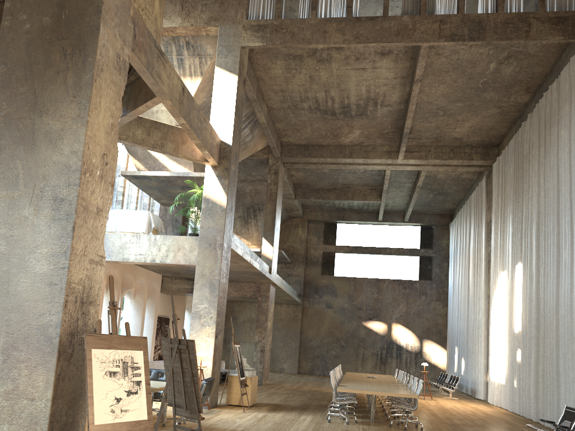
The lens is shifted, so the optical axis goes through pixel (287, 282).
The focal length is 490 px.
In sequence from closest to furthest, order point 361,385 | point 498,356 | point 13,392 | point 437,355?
point 13,392, point 361,385, point 498,356, point 437,355

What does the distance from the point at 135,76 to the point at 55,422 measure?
705 centimetres

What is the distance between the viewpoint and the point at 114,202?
15833 millimetres

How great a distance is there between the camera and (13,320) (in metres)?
4.55

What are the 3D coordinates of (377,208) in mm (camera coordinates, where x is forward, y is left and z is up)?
(27196, -4936, 4065)

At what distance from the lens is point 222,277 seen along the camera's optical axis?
11.6 meters

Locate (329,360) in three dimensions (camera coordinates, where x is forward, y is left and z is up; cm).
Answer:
(2741, -235, -432)

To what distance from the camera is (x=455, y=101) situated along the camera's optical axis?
1520 cm

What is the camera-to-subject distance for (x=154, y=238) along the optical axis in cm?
1225

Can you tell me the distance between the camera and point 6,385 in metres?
4.47

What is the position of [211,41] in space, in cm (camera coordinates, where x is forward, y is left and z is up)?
(1285, 197, 628)

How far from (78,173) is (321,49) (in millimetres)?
10245

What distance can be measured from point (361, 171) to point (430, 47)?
30.1ft

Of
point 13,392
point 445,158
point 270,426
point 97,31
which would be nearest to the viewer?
point 13,392

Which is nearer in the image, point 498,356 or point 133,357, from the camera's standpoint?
point 133,357

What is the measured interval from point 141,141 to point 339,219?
18.2 meters

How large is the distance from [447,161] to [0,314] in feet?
56.2

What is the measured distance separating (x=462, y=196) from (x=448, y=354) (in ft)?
26.2

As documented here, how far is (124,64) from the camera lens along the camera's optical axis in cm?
535

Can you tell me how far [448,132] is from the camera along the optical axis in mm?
17325

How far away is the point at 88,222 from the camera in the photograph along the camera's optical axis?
4.82 metres

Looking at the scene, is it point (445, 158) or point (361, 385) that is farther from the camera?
point (445, 158)

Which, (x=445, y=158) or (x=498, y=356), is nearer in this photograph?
(x=498, y=356)
